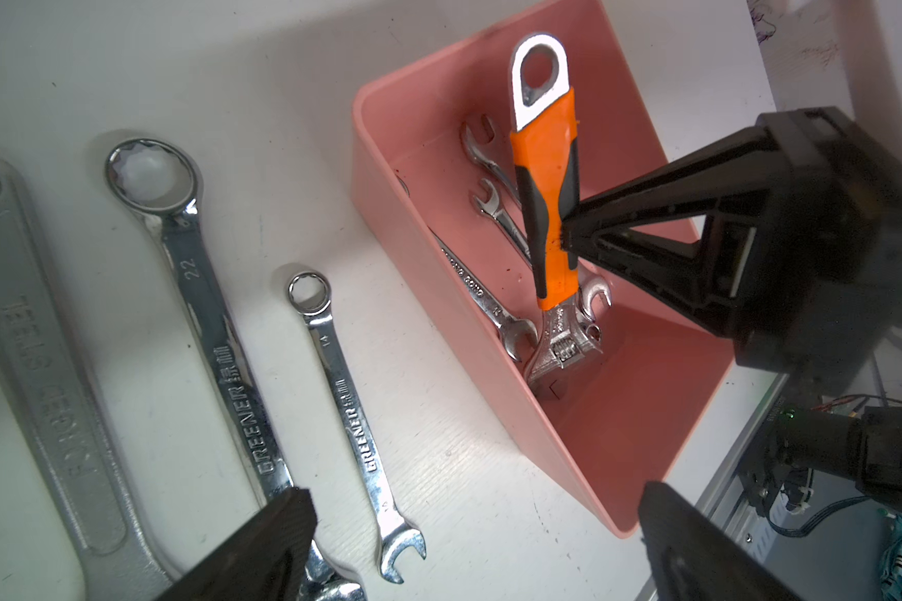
[request] The smaller wrench at [514, 327] — how far ahead of the fingertips along the approach axis? I need it in meters.
[reply] approx. 0.147 m
[request] Which direction and how far sideways to align the fingertips with the smaller wrench at [514, 327]? I need it in meters.
[reply] 0.024 m to the right
[request] Identify whether the storage box at [603, 439] is left or right of the gripper in the image.
[reply] right
[request] How far ahead of the fingertips is the storage box at [603, 439], measured along the gripper's pointing direction? I need it in meters.
[reply] approx. 0.102 m
